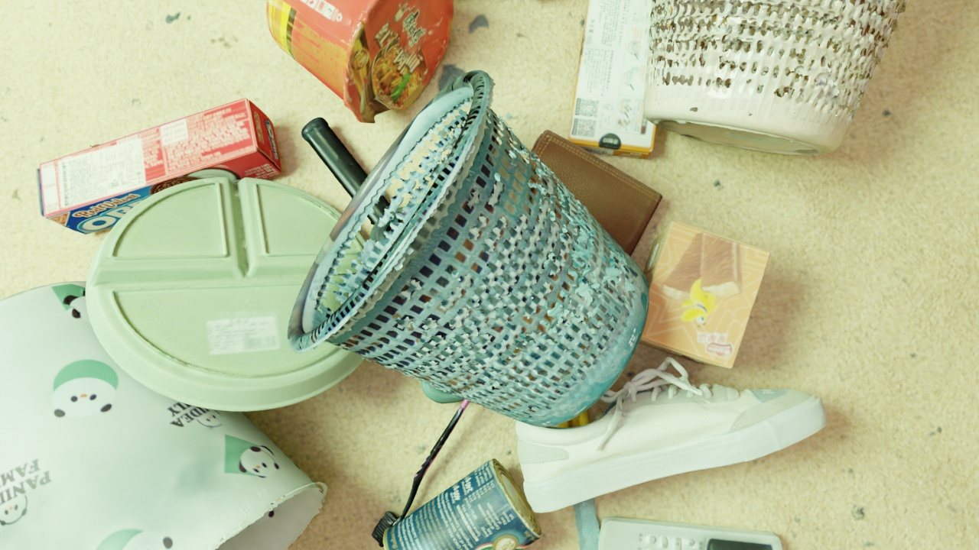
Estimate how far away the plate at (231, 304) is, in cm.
56.6
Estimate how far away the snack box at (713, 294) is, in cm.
56.7
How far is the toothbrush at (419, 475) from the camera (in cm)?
60.3
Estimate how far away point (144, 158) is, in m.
0.609
